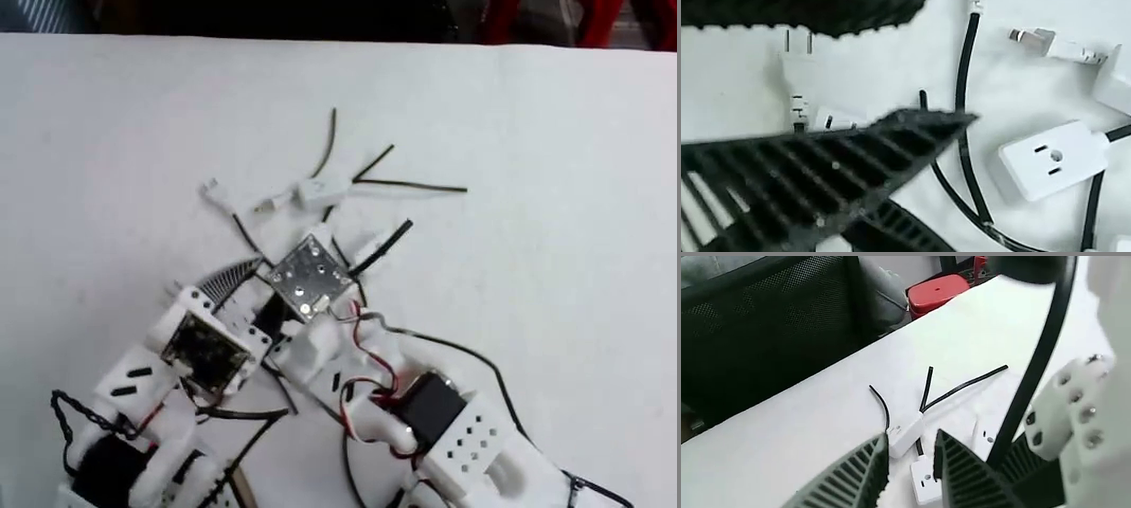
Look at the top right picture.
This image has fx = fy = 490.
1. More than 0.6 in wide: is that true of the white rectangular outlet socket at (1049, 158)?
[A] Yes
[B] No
[A] Yes
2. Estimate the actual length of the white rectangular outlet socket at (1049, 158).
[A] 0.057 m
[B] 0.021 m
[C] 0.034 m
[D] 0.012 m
[A] 0.057 m
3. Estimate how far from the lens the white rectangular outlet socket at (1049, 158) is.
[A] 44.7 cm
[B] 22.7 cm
[B] 22.7 cm
